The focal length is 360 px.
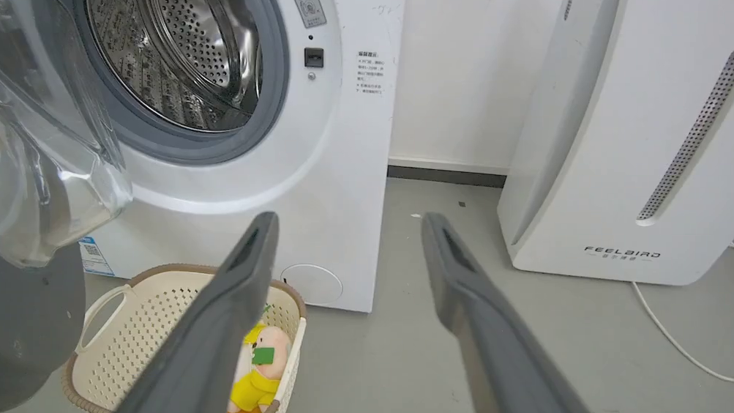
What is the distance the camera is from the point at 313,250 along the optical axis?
584 millimetres

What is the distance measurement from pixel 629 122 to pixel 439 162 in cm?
52.0

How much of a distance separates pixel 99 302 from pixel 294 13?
1.535 feet

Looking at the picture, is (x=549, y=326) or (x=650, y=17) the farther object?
(x=549, y=326)

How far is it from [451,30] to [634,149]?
1.507 ft

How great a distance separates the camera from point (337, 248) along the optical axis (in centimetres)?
57.6

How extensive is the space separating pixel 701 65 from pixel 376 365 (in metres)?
0.65

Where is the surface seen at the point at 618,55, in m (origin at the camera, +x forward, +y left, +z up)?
(0.505, -0.344, 0.207)

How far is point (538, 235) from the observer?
733mm

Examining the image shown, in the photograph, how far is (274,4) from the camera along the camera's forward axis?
38.6 centimetres

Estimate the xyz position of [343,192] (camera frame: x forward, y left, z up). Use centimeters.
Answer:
(50.8, 3.3, 2.1)

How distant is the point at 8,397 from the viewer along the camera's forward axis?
21.1 cm

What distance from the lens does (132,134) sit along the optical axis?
1.670ft

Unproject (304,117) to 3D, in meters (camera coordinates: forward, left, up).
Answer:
(0.462, 0.082, 0.116)

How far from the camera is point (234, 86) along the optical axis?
0.82 m

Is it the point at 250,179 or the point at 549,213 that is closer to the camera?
the point at 250,179

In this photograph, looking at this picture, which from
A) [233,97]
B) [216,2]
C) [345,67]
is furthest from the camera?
[233,97]

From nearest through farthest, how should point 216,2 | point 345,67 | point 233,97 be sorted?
1. point 345,67
2. point 216,2
3. point 233,97

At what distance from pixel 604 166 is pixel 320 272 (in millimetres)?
501

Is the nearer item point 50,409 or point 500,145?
point 50,409

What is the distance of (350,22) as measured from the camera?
372mm

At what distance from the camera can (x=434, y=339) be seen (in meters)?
0.68

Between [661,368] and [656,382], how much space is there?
3.3 centimetres
